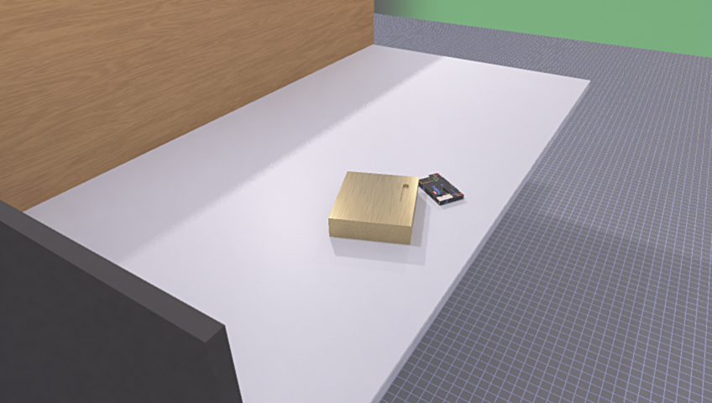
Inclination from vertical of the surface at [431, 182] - 90°
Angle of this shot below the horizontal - 33°
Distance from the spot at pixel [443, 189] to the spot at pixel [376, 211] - 24.0 cm
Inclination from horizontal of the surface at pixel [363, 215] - 0°
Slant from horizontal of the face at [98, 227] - 0°
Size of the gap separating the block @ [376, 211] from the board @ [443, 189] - 2.1 cm
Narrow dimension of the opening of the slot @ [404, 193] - 1.4 cm
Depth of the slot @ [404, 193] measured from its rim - 0.6 cm
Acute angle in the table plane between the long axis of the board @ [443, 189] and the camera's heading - 24°
